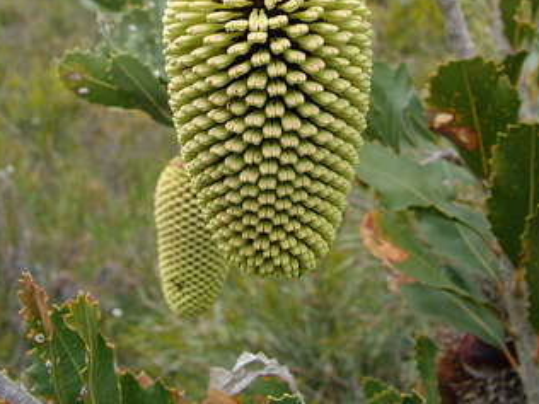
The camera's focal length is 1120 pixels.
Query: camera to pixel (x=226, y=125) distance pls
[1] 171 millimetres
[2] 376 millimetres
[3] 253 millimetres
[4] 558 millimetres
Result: [2] 376 millimetres
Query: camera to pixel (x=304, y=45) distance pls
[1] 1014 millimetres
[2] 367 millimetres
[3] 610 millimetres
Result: [2] 367 millimetres
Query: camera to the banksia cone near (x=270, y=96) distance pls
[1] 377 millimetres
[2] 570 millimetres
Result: [1] 377 millimetres
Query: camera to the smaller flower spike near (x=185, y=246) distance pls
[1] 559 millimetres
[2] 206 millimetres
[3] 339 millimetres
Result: [1] 559 millimetres
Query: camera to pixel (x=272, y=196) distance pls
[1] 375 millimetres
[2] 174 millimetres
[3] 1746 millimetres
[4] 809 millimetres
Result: [1] 375 millimetres
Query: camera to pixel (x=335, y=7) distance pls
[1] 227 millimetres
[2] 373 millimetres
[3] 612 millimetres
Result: [2] 373 millimetres
